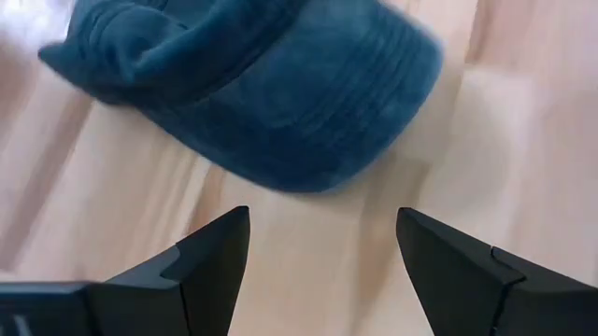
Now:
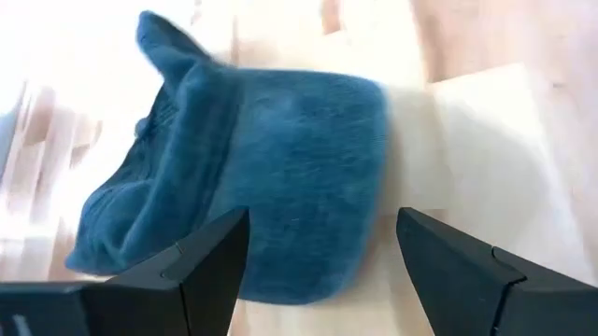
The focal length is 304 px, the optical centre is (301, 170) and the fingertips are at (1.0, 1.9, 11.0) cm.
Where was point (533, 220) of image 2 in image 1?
[489, 197]
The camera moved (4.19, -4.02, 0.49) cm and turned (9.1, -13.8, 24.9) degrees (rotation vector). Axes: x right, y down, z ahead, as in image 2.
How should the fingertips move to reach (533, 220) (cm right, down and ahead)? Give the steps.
In image 1: (489, 197)
Lens distortion: small
With the camera's turn undone = (489, 197) rotated by (-9.1, 13.8, -24.9) degrees = (614, 137)
Disparity in y = 137 - 220 = -83 px
Pixels from centre = 137 - 170 = -33 px
Depth = (focal length * move down - pixels from centre * move ahead) / disparity = (304 * (-4.02) - (-33) * 0.49) / (-83) = (-1222.08 - (-16.17)) / (-83) = -1205.91 / (-83) = 14.5 cm
Right of the camera = (x - centre x) * depth / focal length = (533 - 301) * 14.5 / 304 = 11.1 cm
Down from the camera = (y - centre y) * depth / focal length = (220 - 170) * 14.5 / 304 = 2.4 cm
Offset = (right, down, depth) - fingertips = (11.1, 2.4, 14.5) - (1.0, 1.9, 11.0) = (10.1, 0.5, 3.5) cm
Between the fingers? no
